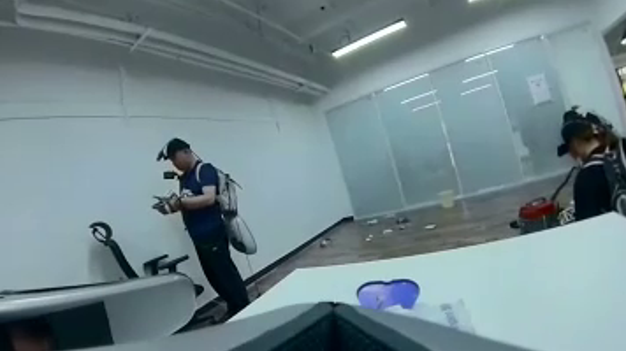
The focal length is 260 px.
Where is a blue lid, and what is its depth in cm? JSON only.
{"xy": [387, 297], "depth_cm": 41.1}
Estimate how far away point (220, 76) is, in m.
3.43
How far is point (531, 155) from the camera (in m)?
3.74
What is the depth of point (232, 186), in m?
2.22
